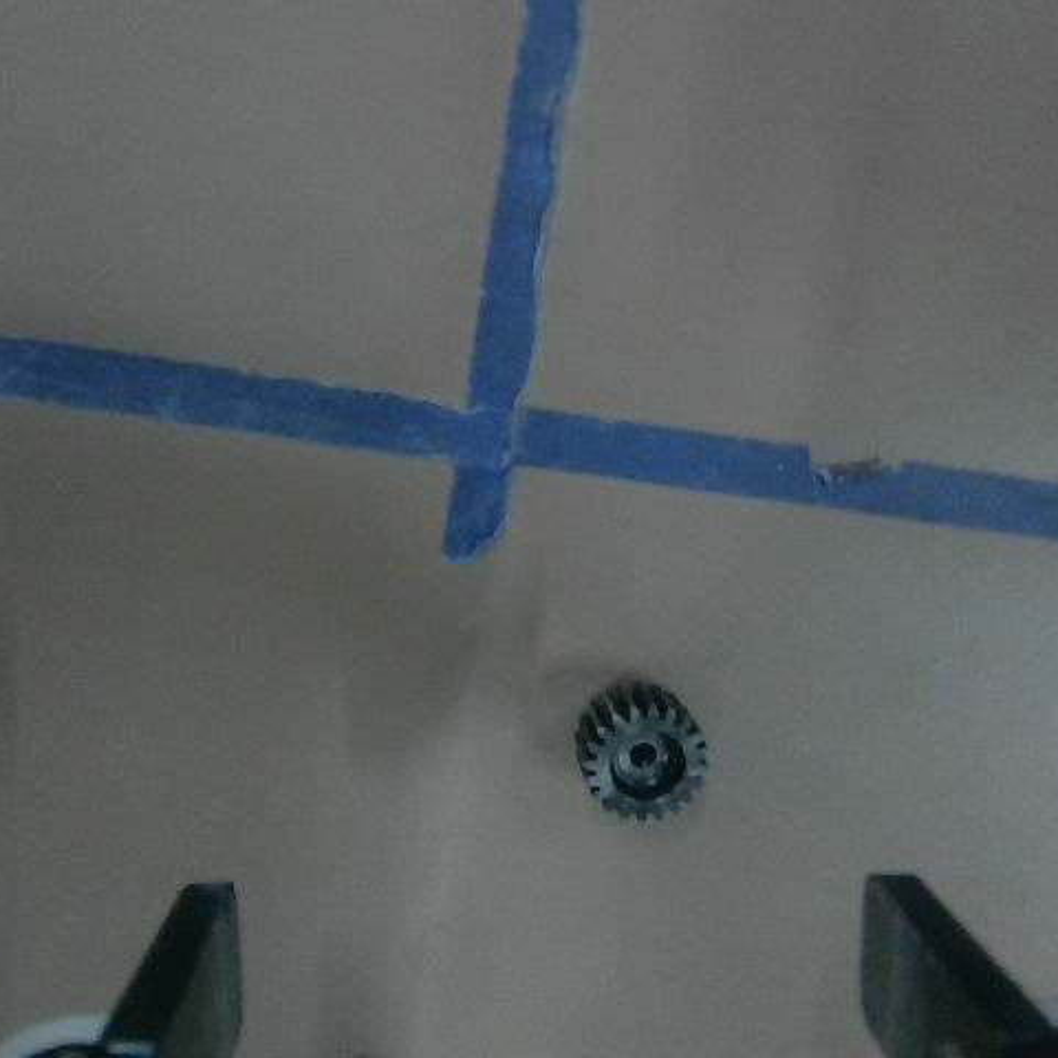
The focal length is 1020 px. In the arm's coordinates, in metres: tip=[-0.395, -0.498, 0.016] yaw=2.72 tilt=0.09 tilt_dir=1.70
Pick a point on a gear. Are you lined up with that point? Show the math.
Gear: at (642, 750)
Going straight down, the gripper lands at: (525, 817)
Error right in the image ≈ 0.020 m
Error up in the image ≈ 0.014 m
Image right, in the arm's axes = (cos(yaw), sin(yaw)) = (cos(2.72), sin(2.72)) = (-0.912, 0.409)
Image up, in the arm's axes = (-sin(yaw), cos(yaw)) = (-0.409, -0.912)
Move = error right × image right + error up × image up = 0.020 × (-0.912, 0.409) + 0.014 × (-0.409, -0.912) = (-0.024, -0.005) m
Target = tip + move = (-0.395, -0.498) + (-0.024, -0.005) = (-0.419, -0.503) m
Length of the move = √((-0.024)² + (-0.005)²) = 0.025 m
Lined up (within 0.02 m)? 0.025 ≥ 0.02, so no
